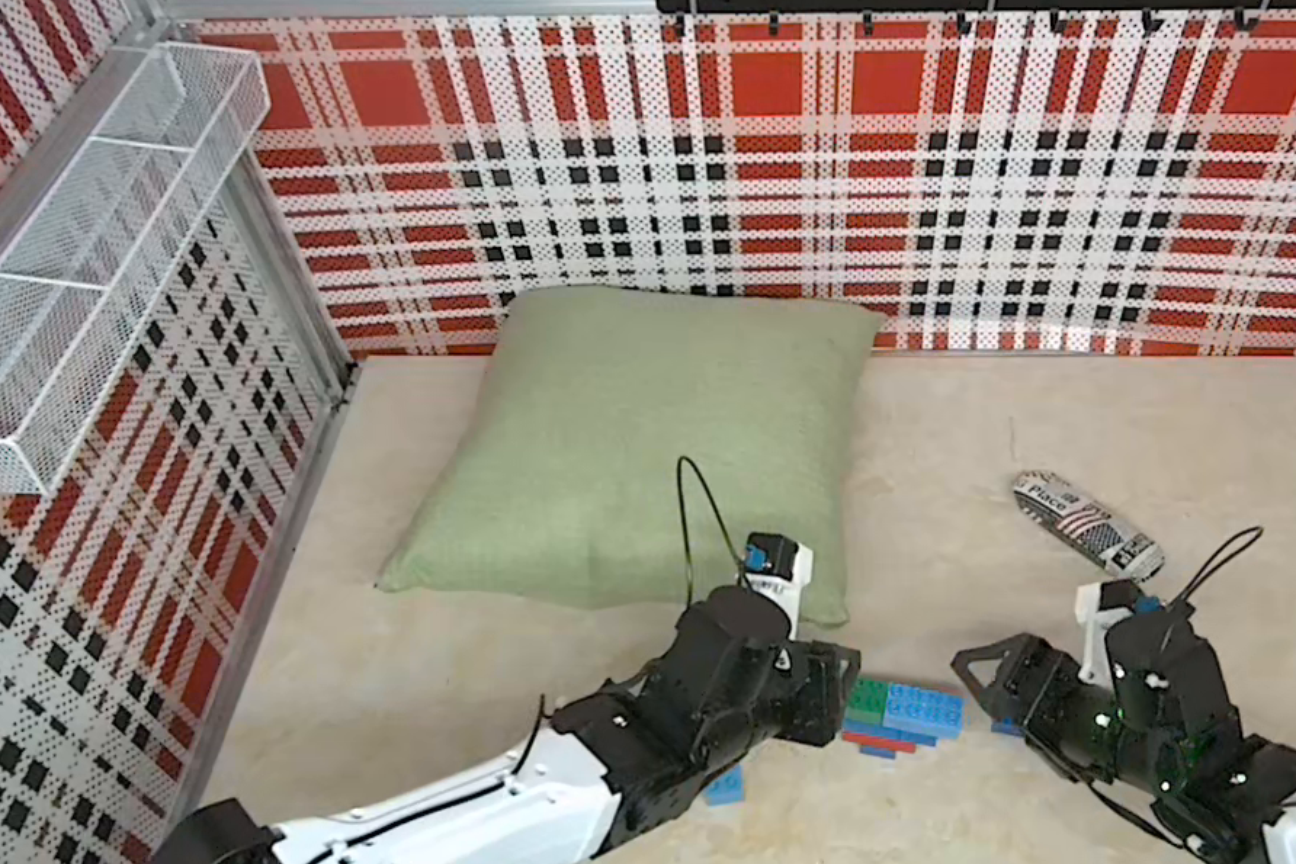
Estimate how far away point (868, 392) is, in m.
1.171
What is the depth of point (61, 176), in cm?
77.1
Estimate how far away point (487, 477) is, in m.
0.983
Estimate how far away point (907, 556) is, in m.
1.052
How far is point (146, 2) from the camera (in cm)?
90.1
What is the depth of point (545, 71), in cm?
99.9
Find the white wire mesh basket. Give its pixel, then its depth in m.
(6, 405), 0.696 m
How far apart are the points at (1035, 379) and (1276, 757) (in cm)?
66.0
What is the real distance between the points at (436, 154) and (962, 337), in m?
0.619
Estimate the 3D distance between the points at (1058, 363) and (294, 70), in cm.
86.8
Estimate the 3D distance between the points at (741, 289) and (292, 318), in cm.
49.4
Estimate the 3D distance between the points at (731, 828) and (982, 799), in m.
0.216
